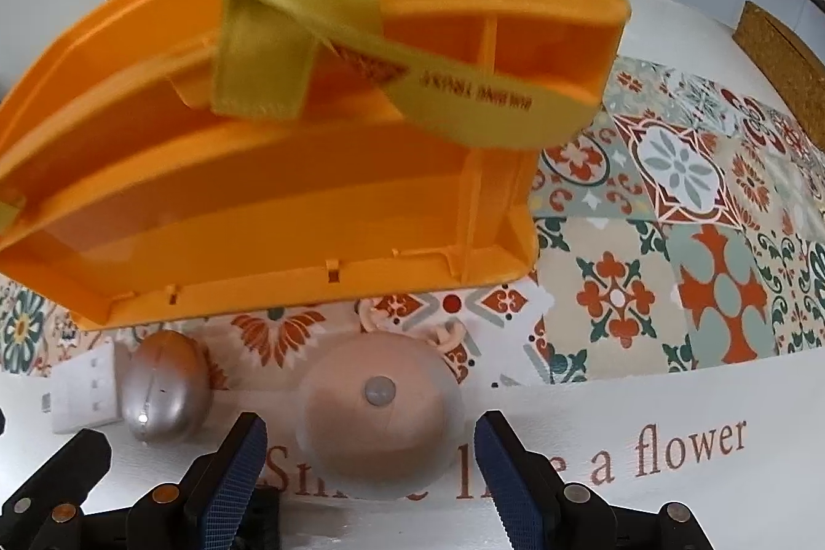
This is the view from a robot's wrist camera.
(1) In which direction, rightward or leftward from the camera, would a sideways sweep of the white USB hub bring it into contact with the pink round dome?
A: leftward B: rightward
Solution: B
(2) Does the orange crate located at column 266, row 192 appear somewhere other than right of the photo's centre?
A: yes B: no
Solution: A
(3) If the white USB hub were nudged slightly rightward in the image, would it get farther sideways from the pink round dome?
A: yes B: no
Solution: B
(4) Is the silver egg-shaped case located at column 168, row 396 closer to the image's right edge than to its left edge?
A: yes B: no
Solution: B
